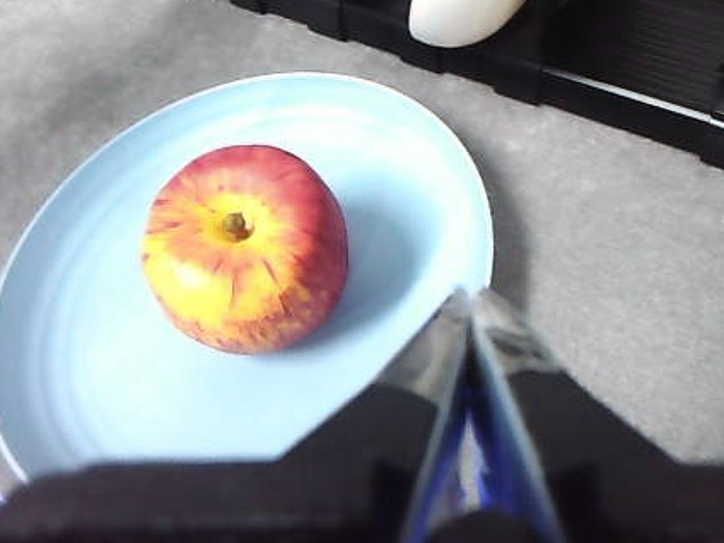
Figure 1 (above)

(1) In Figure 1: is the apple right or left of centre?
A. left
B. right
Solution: A. left
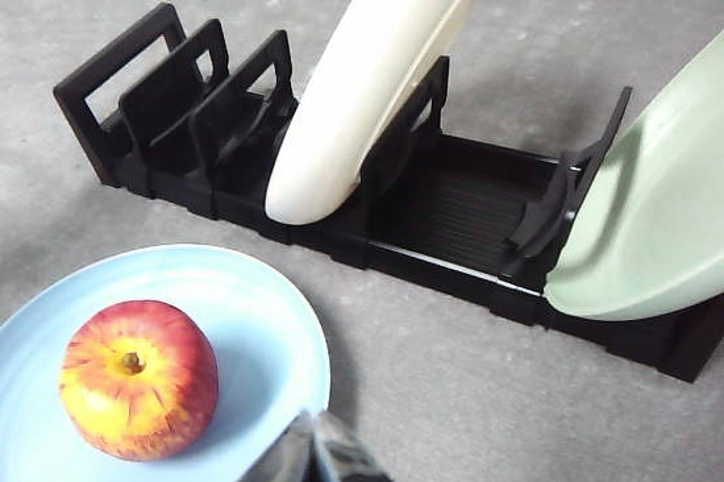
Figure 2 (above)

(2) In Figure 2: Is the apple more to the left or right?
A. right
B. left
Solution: B. left
